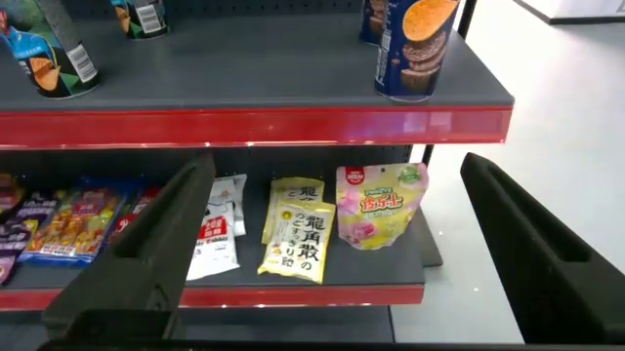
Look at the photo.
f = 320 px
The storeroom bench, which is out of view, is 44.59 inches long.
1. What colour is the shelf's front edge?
The shelf's front edge is red.
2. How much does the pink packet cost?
Can't tell from the photo.
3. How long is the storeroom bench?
44.59 inches
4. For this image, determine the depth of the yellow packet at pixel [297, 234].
69.3 cm.
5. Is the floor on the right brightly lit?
Yes, it's brightly lit.
